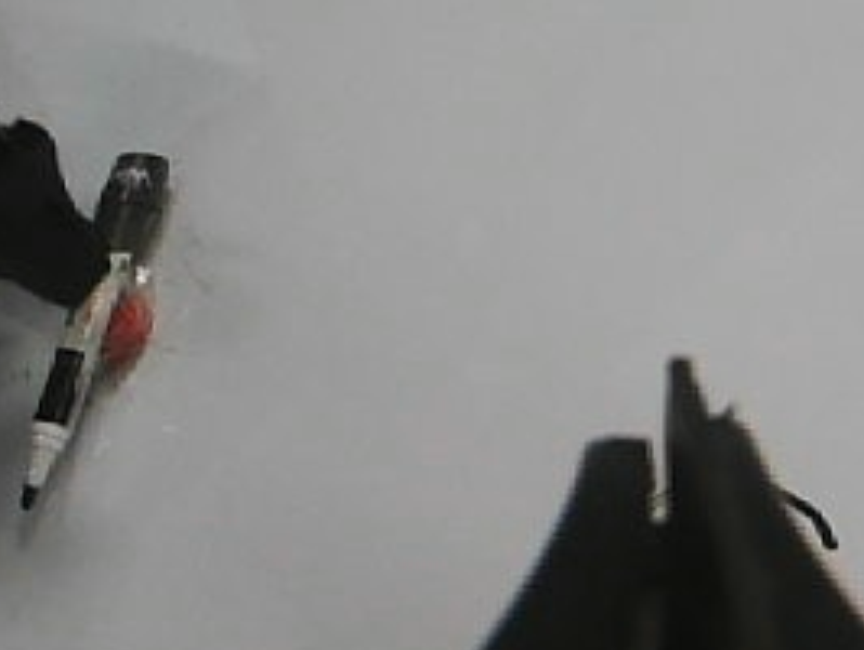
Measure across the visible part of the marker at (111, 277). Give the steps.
Physical size ~ 12.5 cm
Endpoints: (55, 470), (148, 155)
Apparent size = sqrt((148 - 55)**2 + (470 - 155)**2) = 328 px
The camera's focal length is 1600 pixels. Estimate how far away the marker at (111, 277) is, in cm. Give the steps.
Distance from the camera = focal length * physical size / apparent size = 1600 * 12.5 / 328 = 61.0 cm
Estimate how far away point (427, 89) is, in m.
0.611
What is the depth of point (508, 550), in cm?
50.7
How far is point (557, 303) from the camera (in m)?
0.539
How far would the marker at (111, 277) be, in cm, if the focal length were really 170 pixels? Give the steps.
Distance from the camera = focal length * physical size / apparent size = 170 * 12.5 / 328 = 6.5 cm
